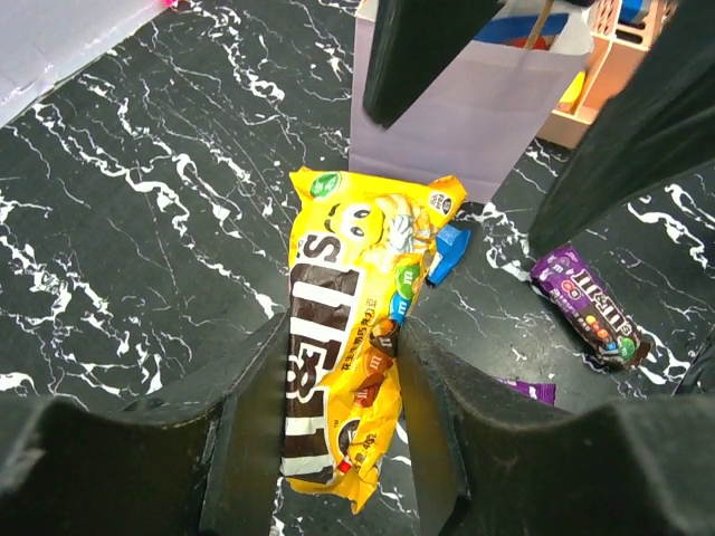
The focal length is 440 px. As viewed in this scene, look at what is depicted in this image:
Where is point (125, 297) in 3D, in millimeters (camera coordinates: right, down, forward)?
(-215, 26, 419)

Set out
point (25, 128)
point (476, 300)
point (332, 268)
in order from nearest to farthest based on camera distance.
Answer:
point (332, 268) < point (476, 300) < point (25, 128)

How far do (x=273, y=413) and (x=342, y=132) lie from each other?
16.52 inches

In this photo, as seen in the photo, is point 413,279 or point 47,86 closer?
point 413,279

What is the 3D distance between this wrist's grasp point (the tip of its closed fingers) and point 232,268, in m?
0.304

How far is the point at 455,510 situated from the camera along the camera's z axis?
7.0 centimetres

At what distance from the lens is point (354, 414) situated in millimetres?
135

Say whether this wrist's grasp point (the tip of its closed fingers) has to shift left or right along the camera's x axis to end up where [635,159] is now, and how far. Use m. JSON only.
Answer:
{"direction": "right", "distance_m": 0.072}

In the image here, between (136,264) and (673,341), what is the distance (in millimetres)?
529

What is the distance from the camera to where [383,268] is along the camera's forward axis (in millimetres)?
139

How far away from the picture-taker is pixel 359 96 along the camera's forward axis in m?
0.338

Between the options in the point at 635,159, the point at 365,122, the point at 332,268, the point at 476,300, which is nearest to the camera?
the point at 635,159

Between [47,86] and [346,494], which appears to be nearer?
[346,494]

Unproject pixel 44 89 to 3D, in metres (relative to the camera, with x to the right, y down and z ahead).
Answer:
(-0.346, -0.206, 0.491)

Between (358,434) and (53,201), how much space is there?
459 millimetres

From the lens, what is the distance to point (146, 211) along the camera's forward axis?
0.448m

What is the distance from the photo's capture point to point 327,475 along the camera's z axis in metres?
0.130

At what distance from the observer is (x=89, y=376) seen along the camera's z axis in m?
0.396

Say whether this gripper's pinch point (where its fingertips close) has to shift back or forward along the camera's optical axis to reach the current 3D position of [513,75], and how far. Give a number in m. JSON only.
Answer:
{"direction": "forward", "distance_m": 0.136}

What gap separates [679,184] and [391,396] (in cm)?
50.1

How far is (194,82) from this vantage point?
0.500m

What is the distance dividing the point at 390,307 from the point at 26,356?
0.412 meters

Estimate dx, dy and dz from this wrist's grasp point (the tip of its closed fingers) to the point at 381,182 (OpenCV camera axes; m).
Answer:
(0.013, -0.049, 0.002)

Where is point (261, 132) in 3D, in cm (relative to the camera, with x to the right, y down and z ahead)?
(-9.6, -15.3, 48.1)

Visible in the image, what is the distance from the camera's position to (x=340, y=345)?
0.434 ft

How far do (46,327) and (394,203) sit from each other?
0.406 metres

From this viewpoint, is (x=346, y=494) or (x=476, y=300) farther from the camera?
(x=476, y=300)
